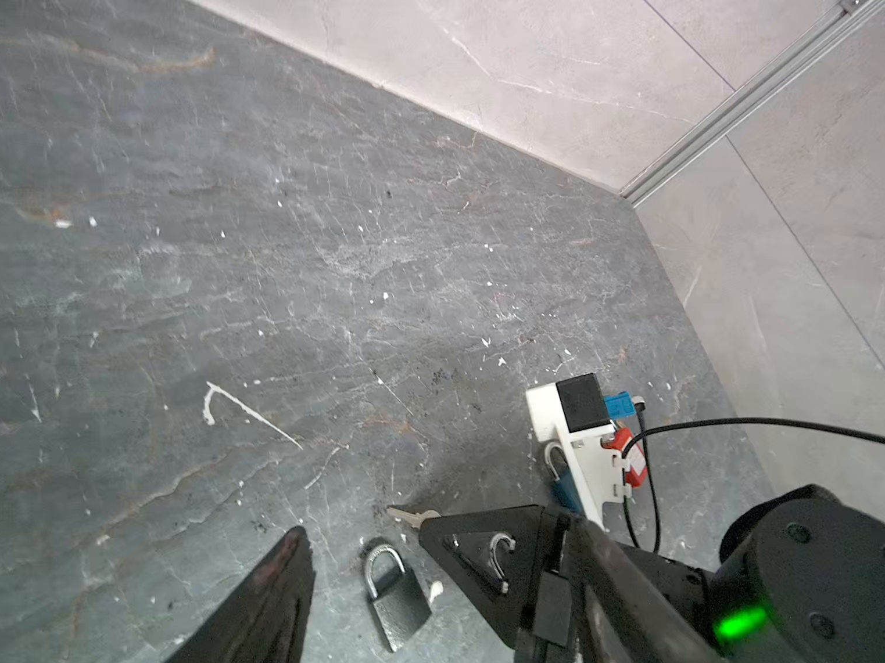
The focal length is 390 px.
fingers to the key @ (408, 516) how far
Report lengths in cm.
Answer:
19.5 centimeters, roughly.
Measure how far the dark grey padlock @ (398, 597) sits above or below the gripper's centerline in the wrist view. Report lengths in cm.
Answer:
I'd say 15.7 centimeters down.
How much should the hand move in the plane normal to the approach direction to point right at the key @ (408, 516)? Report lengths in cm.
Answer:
The gripper should go 2.1 centimeters left and 14.5 centimeters down.
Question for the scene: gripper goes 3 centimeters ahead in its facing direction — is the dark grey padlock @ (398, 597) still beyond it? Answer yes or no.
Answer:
Yes.
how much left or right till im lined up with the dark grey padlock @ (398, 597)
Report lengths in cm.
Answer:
It's 2.5 centimeters left.
